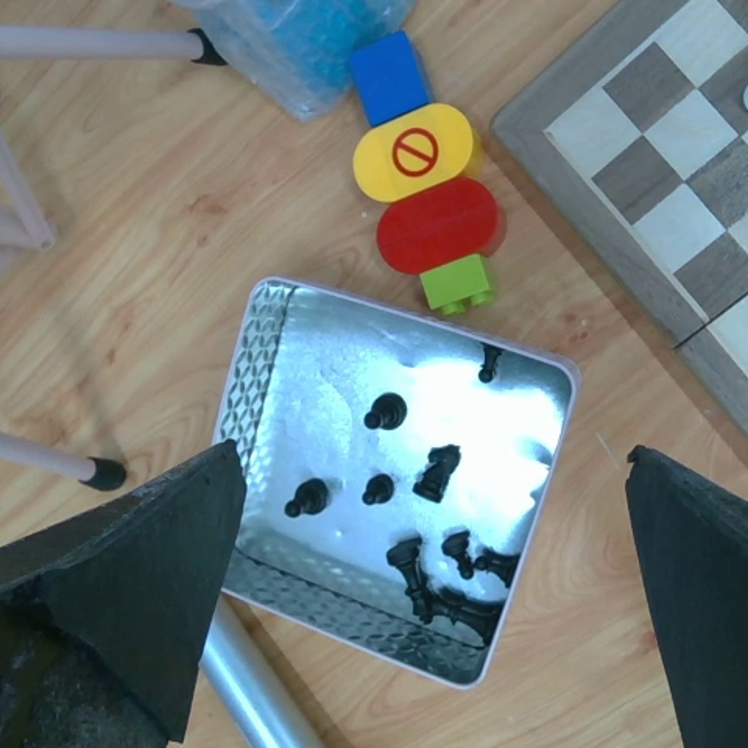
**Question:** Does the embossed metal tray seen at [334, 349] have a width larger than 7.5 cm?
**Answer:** yep

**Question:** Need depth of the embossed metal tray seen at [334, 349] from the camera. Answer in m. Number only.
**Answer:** 0.384

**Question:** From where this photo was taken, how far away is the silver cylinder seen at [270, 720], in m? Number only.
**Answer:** 0.382

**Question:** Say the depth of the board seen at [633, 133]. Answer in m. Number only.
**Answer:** 0.316

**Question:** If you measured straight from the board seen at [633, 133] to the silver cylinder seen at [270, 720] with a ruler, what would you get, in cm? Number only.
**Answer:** 36.9

